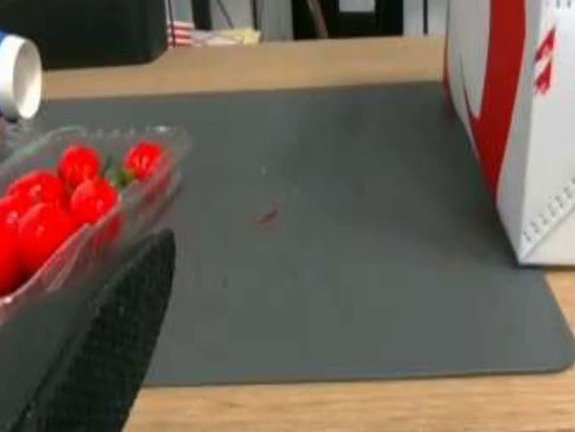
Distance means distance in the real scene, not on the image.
Query: how far apart the point at x=359, y=374 and the point at x=470, y=254
Result: about 96 millimeters
Query: I want to know how far the point at x=470, y=254 is from the camera.
Result: about 278 millimeters
Query: How much further away from here is the point at x=122, y=5 than the point at x=357, y=156?
Result: about 327 millimeters
